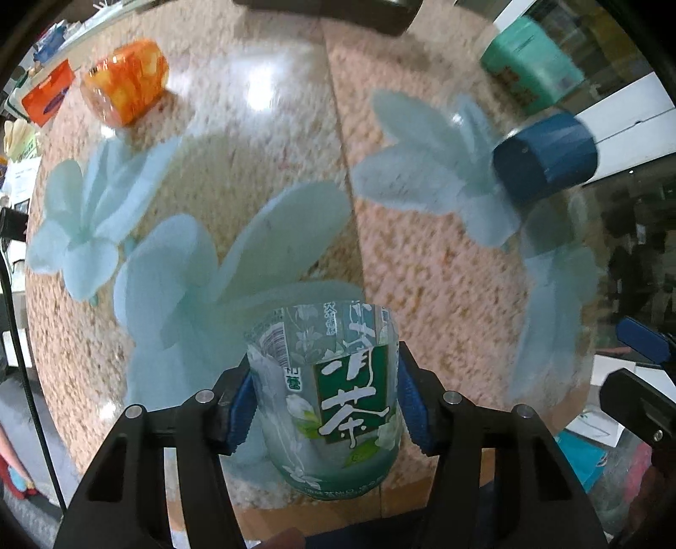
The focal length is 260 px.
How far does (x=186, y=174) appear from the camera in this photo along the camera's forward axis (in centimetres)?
14.3

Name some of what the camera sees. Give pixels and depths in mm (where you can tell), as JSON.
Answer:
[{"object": "orange box", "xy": [46, 91]}, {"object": "orange patterned cup", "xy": [126, 80]}, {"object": "green tea label", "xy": [333, 397], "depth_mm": 70}]

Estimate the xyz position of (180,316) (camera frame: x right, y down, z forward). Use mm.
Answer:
(-95, 22, 141)

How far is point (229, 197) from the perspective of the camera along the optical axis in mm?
147

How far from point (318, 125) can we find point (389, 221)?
0.274ft

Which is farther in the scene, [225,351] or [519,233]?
[519,233]

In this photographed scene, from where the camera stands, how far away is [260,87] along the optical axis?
5.93 inches

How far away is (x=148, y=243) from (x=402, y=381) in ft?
0.549

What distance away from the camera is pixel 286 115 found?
15.3 centimetres

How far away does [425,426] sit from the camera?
0.069 metres

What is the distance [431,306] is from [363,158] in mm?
109

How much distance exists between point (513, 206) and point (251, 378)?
0.758 feet

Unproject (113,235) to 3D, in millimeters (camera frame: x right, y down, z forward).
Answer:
(-156, -32, 134)

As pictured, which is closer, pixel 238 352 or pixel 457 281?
pixel 238 352

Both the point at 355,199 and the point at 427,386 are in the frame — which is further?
the point at 355,199

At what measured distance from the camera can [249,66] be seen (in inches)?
5.89

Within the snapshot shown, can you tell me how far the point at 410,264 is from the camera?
0.162 m

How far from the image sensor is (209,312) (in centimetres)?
14.4
